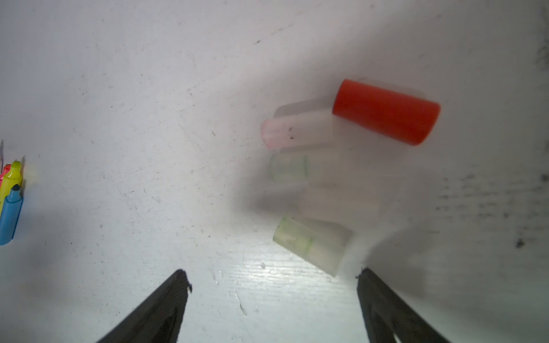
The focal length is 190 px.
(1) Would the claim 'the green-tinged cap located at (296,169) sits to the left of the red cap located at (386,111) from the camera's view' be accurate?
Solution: yes
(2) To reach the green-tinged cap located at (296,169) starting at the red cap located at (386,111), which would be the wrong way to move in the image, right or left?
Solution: right
